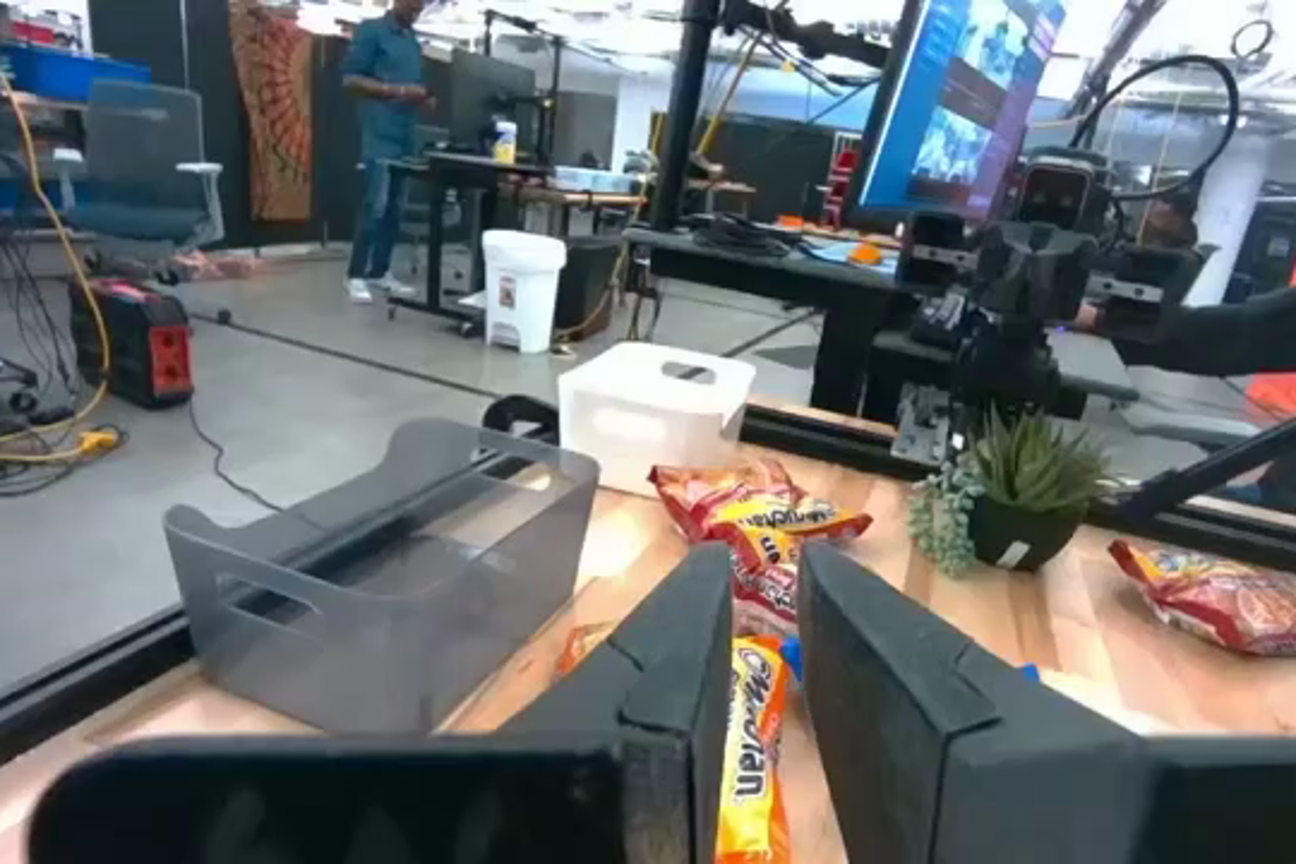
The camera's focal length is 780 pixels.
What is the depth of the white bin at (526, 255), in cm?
398.7
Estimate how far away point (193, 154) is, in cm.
361.1
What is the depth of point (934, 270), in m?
0.57
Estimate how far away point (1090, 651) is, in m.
0.49
